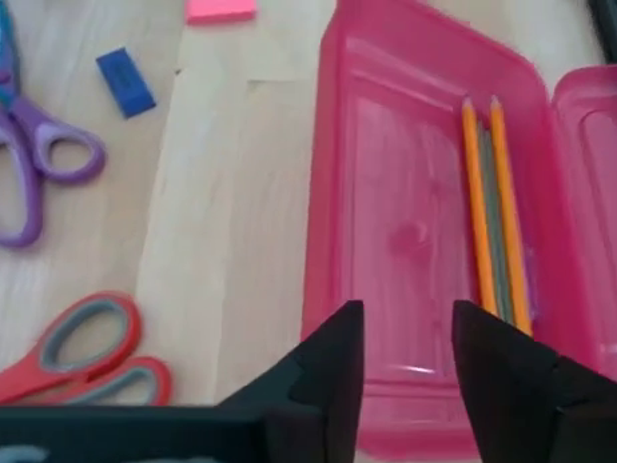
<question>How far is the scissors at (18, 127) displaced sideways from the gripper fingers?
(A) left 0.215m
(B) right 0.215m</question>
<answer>(A) left 0.215m</answer>
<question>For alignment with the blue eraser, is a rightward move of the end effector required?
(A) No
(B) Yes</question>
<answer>(A) No</answer>
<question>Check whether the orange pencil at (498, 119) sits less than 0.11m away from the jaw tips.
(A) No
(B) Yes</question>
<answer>(A) No</answer>
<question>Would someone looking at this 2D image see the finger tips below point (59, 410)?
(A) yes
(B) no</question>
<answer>(B) no</answer>
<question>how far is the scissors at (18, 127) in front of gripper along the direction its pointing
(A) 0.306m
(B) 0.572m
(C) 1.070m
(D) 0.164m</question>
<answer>(D) 0.164m</answer>
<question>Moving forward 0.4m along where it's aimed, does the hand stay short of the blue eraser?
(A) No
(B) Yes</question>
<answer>(A) No</answer>
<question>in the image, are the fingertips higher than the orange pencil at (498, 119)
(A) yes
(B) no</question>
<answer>(B) no</answer>
